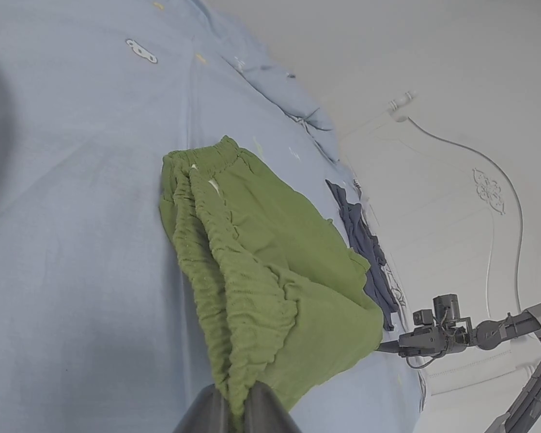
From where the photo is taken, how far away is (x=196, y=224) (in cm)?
15.3

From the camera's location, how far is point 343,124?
1.520 m

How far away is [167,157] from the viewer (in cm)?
20.6

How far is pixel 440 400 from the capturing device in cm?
66.0

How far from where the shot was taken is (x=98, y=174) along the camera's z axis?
154 millimetres

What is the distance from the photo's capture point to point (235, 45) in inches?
23.61

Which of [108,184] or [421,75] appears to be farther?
[421,75]

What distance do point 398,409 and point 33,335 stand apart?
0.681 m

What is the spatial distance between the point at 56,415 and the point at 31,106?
20.0cm

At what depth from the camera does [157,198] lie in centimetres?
19.0

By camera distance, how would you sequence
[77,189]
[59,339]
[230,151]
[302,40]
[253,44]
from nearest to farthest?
[59,339]
[77,189]
[230,151]
[253,44]
[302,40]

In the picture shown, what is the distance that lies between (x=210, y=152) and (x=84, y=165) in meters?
0.130

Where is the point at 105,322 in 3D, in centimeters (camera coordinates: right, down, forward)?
(-9.1, 5.6, 11.1)

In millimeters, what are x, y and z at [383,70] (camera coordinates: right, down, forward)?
(754, -971, 1517)

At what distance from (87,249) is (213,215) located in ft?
0.263

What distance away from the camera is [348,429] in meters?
0.250

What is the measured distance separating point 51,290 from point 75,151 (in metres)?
0.103

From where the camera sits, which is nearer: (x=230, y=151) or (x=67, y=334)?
(x=67, y=334)

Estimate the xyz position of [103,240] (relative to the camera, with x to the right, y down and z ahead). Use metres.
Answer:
(-0.103, 0.012, 0.135)

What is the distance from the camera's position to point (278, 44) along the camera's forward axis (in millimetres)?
1466

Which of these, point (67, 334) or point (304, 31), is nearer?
point (67, 334)

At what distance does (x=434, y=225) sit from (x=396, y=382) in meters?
0.711

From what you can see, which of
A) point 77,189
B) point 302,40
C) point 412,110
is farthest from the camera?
point 302,40
